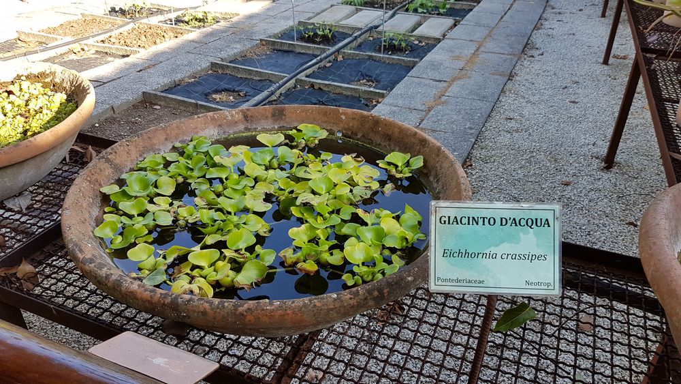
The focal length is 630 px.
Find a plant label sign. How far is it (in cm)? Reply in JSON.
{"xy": [496, 248], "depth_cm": 71.0}
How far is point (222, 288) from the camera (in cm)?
87.3
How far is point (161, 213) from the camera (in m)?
0.990
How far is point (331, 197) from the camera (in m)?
1.036
